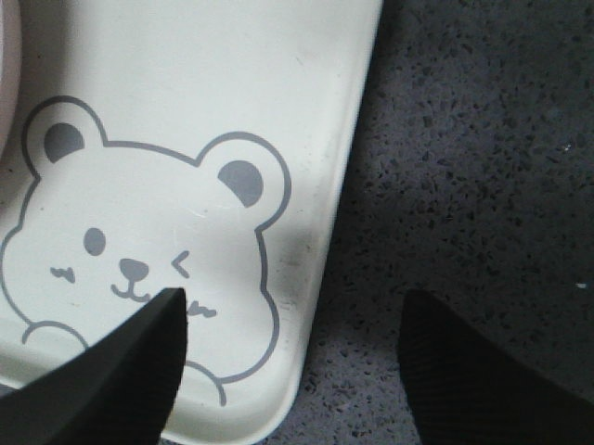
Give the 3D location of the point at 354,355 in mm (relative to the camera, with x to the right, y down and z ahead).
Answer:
(20, 51, 159)

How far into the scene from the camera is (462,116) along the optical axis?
0.465 feet

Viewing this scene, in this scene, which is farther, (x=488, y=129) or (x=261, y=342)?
(x=261, y=342)

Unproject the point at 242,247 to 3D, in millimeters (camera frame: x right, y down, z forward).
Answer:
(-19, 14, 158)

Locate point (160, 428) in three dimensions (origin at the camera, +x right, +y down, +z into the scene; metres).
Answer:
(-0.029, 0.047, 0.098)

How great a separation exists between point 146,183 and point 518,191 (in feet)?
0.399

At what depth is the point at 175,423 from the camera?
0.169m

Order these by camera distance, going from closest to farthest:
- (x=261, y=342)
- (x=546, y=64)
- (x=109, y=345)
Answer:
(x=109, y=345), (x=546, y=64), (x=261, y=342)

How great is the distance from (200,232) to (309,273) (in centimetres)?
4.0

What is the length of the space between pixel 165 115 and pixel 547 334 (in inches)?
5.57

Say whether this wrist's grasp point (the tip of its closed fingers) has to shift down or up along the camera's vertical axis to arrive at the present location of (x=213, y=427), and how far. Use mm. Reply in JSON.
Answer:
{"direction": "down", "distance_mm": 49}

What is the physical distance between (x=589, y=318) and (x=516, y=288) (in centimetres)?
2.2

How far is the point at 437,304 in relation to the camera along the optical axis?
10.7 cm

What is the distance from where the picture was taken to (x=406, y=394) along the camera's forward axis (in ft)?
0.372

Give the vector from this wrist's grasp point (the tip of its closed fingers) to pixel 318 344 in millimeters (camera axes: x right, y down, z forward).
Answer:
(8, 18, 41)

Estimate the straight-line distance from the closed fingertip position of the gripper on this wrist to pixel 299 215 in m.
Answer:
0.043

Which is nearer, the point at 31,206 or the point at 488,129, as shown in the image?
the point at 488,129

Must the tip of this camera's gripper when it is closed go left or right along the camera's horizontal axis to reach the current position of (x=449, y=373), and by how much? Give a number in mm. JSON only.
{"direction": "right", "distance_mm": 29}

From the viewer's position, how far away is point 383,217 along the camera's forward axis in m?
0.151

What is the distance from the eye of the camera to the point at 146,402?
0.088 m

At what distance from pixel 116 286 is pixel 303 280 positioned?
2.72 inches

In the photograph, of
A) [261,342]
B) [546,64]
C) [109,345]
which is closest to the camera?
[109,345]

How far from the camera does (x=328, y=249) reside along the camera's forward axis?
0.511 feet

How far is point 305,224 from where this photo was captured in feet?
0.504

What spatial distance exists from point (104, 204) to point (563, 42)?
0.156 meters

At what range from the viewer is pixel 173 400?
10.6 centimetres

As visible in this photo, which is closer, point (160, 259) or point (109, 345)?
point (109, 345)
